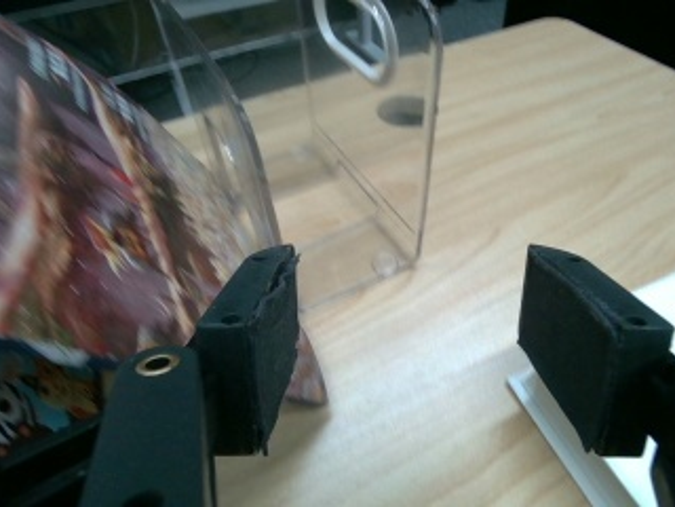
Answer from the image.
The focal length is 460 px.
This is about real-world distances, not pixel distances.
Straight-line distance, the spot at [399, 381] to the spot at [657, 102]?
approx. 34.3 cm

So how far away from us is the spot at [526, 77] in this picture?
approx. 41.4 cm

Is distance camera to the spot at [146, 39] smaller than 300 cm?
yes

